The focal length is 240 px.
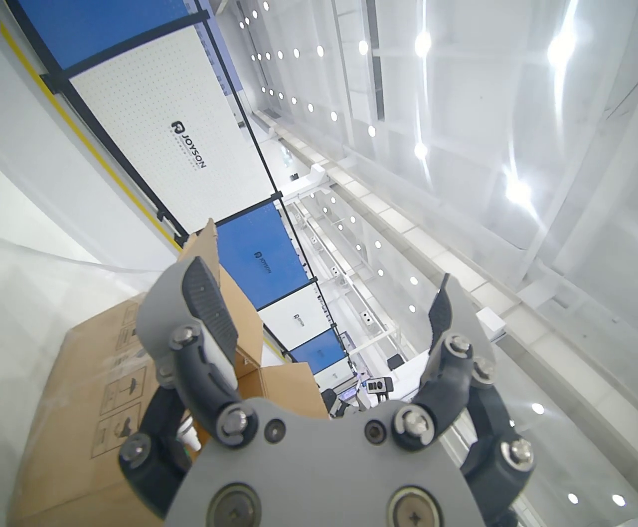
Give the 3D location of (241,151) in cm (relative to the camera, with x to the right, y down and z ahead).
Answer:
(-75.3, -100.8, 212.2)

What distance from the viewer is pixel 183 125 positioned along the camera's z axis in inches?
71.85

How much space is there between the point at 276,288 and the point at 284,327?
86.8 centimetres

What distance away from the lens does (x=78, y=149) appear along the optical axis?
146.6 centimetres

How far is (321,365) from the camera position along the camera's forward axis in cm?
496.7

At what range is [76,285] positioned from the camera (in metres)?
0.36

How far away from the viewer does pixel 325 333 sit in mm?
4336

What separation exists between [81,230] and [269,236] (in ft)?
5.51

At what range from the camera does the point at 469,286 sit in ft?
18.50

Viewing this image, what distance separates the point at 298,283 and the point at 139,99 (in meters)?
2.49

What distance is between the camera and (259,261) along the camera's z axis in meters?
2.89

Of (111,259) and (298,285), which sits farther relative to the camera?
(298,285)

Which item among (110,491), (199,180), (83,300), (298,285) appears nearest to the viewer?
(110,491)

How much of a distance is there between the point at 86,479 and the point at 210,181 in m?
2.35

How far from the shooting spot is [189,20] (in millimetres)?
1472

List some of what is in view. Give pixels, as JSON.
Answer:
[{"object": "ceiling", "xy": [389, 229]}]

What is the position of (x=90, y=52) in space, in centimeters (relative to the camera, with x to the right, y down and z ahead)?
(-152.8, -137.5, 136.4)

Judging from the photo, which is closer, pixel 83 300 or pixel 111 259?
pixel 83 300
